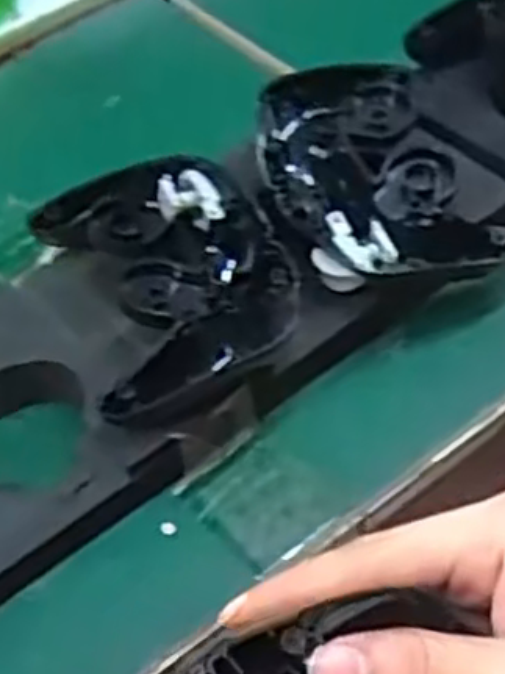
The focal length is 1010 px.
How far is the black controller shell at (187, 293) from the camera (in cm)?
46.4
